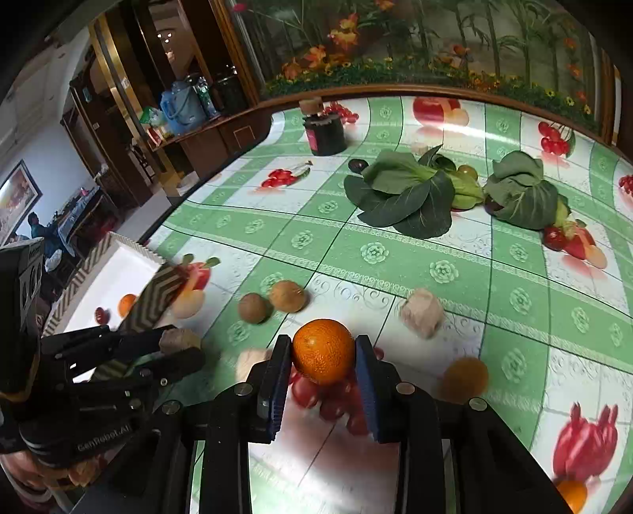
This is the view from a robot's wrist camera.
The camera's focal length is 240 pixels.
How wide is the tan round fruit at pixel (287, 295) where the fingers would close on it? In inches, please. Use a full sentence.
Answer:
Side to side, the width of the tan round fruit at pixel (287, 295) is about 1.0 inches.
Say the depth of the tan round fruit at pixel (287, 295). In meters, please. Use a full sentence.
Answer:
The tan round fruit at pixel (287, 295) lies at roughly 0.165 meters from the camera.
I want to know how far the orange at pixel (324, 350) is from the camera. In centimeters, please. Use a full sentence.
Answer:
Along the camera's viewing axis, the orange at pixel (324, 350) is 10.7 centimeters out.
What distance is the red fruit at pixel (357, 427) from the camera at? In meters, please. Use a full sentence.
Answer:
From the lens, the red fruit at pixel (357, 427) is about 0.121 meters away.
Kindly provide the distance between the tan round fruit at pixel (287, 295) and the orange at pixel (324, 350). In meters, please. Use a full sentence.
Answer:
As the crow flies, the tan round fruit at pixel (287, 295) to the orange at pixel (324, 350) is 0.067 meters.
